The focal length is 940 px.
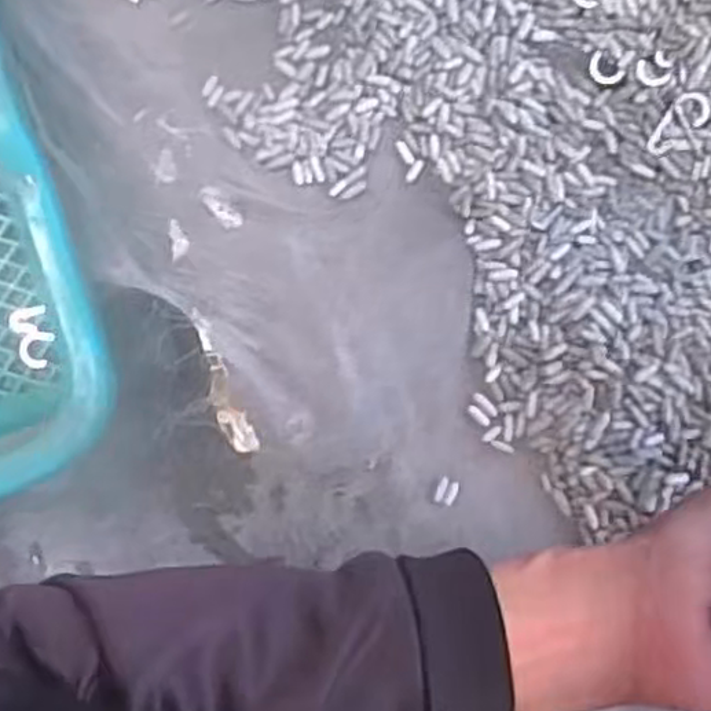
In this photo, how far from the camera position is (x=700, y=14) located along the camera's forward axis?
1.497 feet

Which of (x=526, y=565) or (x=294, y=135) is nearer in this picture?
(x=526, y=565)

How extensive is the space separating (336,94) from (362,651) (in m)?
0.300

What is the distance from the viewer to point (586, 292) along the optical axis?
468 mm

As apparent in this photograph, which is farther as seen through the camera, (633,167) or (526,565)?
(633,167)

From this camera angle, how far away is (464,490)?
49.4cm

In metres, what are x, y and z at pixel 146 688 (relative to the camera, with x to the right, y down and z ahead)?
(-0.062, 0.099, 0.283)

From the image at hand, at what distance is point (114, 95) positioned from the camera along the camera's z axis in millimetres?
480

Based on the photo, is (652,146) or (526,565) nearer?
(526,565)

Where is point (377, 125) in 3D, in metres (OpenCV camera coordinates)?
(0.012, -0.122, 0.494)

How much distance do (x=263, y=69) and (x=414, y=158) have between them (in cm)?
9.5

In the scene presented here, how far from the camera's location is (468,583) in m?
0.323

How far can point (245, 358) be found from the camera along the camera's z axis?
1.455 ft

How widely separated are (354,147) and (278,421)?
14.9 centimetres

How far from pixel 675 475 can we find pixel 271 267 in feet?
0.752

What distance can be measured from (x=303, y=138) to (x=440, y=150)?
7.3 cm

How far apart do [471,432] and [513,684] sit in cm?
18.6

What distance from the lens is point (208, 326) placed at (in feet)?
1.427

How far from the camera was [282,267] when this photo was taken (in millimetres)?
488

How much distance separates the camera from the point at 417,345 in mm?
481

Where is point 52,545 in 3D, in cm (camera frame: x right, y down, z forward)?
(-16.2, 10.1, 50.8)
